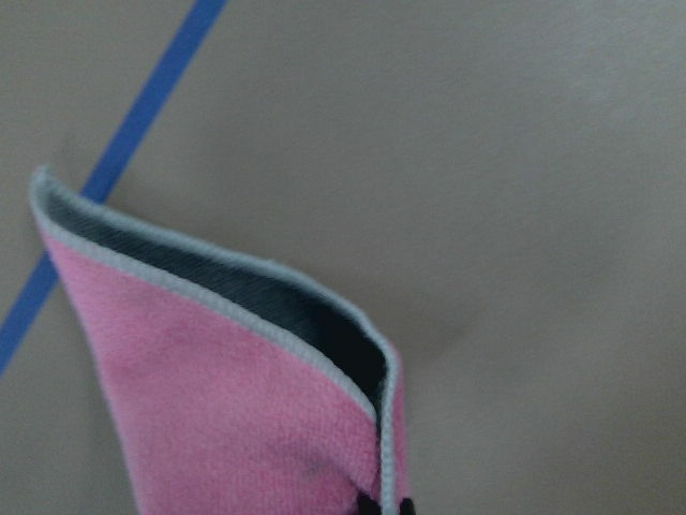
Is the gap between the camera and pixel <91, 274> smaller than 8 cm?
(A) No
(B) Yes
A

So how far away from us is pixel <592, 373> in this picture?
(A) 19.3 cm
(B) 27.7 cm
A

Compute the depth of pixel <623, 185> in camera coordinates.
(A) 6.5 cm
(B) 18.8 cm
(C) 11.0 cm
B

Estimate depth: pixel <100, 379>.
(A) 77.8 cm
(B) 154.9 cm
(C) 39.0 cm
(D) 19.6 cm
D

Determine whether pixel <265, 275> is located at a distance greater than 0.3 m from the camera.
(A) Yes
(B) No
B

